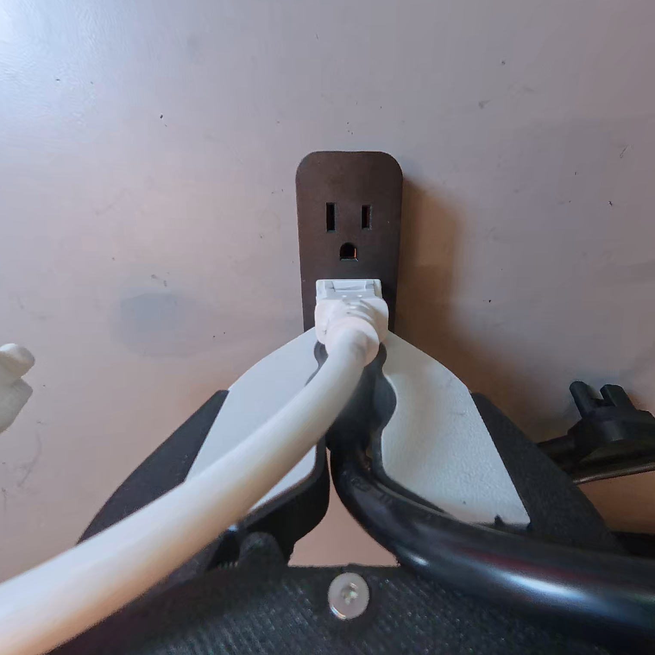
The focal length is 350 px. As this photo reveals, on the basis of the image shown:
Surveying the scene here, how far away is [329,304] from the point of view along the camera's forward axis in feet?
0.359

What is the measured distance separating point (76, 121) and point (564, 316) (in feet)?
0.739

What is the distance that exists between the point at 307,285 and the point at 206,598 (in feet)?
0.359

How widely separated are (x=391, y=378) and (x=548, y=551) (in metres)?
0.057

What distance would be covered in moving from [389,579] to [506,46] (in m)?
0.174

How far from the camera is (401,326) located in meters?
0.171

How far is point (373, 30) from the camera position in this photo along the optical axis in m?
0.134

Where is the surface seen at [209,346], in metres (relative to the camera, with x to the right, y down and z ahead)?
(-0.058, 0.011, 0.177)

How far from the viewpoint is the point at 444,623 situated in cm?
4.2

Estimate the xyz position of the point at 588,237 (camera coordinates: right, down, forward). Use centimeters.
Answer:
(11.8, -3.9, 15.3)

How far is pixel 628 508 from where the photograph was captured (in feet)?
0.672

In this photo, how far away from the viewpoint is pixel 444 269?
16.1 cm

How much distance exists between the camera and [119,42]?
0.139 meters

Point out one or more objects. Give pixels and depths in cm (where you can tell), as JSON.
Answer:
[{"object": "white plug", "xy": [348, 310], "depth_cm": 10.2}, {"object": "black power strip", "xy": [348, 212], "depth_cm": 13.1}, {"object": "white cord", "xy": [126, 540]}]

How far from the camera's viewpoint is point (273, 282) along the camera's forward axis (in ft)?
0.544
